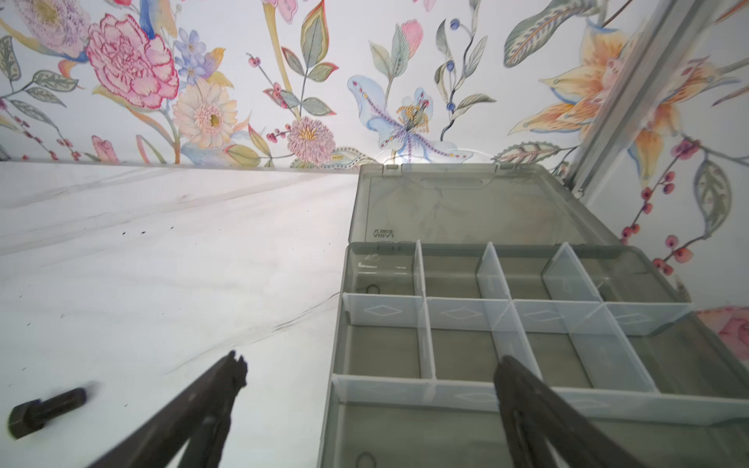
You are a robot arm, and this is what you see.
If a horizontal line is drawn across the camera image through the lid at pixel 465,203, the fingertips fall below it.
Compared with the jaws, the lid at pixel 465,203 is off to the right.
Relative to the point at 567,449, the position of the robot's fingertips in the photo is higher.
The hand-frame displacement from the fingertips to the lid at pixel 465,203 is 15.2 cm right, 6.2 cm down and 29.2 cm forward.
